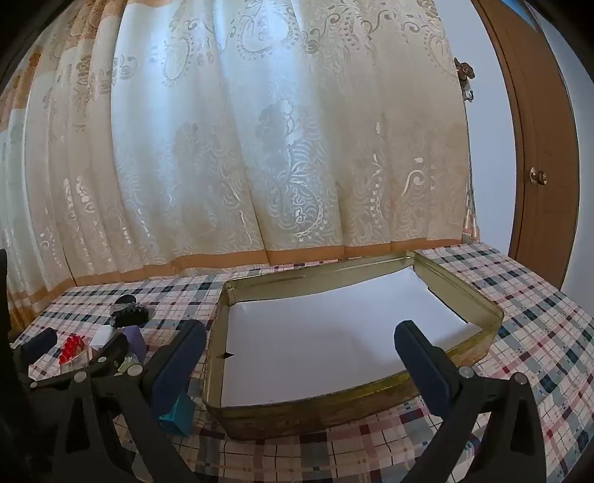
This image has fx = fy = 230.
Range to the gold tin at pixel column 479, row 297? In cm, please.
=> about 19.9 centimeters
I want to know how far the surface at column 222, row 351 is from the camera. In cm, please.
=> about 21.6 centimeters
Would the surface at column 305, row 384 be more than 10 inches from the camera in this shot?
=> no
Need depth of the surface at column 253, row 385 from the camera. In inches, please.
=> about 7.3 inches
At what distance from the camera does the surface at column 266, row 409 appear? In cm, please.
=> about 12.2 centimeters
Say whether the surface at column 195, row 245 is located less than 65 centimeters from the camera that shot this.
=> yes
